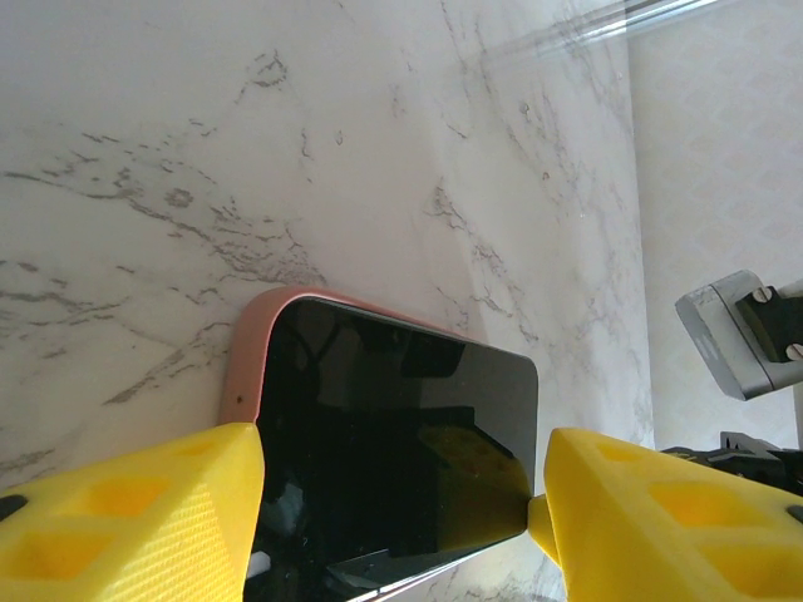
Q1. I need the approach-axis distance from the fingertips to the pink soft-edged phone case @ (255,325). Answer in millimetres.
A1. 19mm

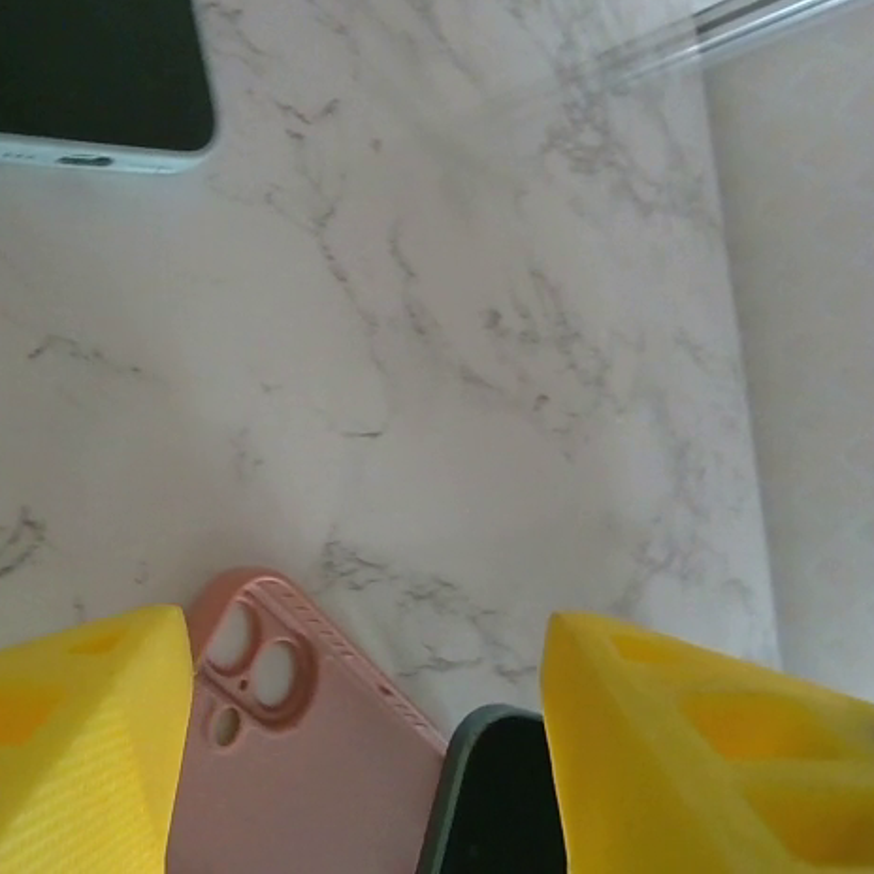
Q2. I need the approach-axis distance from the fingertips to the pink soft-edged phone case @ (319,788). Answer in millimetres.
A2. 43mm

